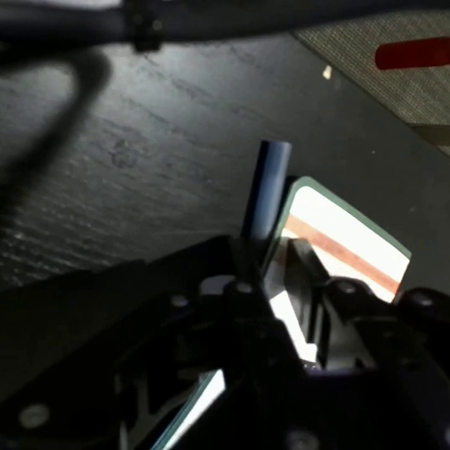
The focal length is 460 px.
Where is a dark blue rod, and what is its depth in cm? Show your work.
Pixel: (269, 185)
Edges: (249, 196), (281, 203)
Span in the image = √((281 − 249)² + (203 − 196)²) = 33 px
Real span ≈ 1.2 cm
Distance = focal length × real span ÷ span in the image = 460 × 1.2 ÷ 33 = 16.7 cm
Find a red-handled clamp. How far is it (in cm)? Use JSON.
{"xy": [424, 53], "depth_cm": 35.1}
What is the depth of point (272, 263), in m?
0.173
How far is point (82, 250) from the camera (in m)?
0.145
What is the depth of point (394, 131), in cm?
20.1
